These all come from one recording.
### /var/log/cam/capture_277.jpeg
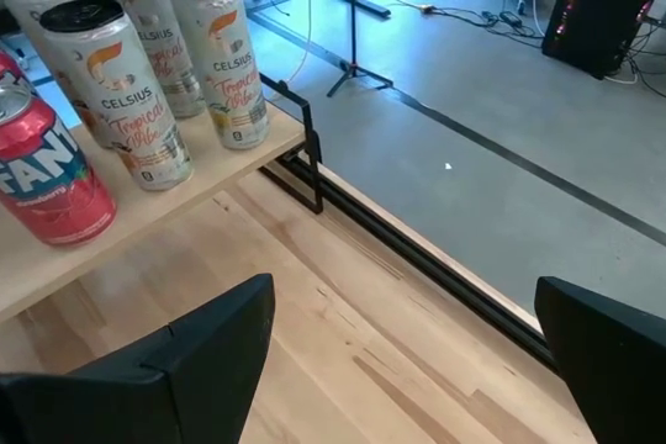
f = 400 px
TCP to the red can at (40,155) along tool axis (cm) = 17.5
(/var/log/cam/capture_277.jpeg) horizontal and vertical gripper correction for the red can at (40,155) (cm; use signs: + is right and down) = [-24.5, -0.2]
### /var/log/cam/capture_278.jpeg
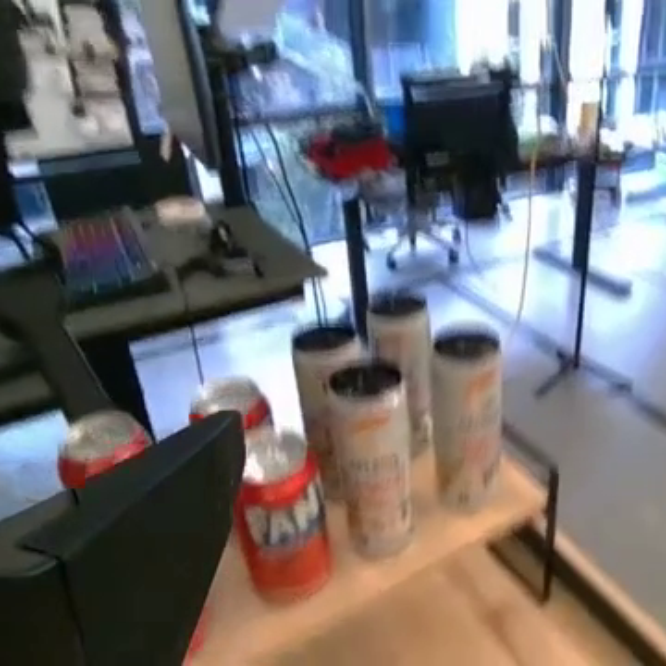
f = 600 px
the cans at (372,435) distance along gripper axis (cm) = 27.7
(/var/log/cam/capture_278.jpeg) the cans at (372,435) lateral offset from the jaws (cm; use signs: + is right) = -4.6
